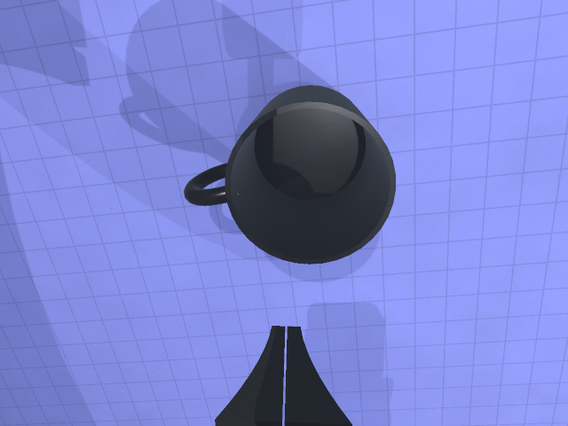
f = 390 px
Comparing the mug at (304, 178) with the spot at (87, 376), the nearer to the camera is the mug at (304, 178).
Of the two, the spot at (515, 315) and the spot at (486, 22), the one nearest the camera is the spot at (486, 22).
Ranking the spot at (380, 121) and the spot at (457, 371) by depth, the farther comes out as the spot at (457, 371).
The distance of the spot at (561, 286) from the spot at (87, 376) is about 453 mm.
For the spot at (561, 286) versus the spot at (116, 32), the deeper object is the spot at (561, 286).
The straight-line distance between the spot at (380, 121) and the mug at (304, 178) is 69 mm.
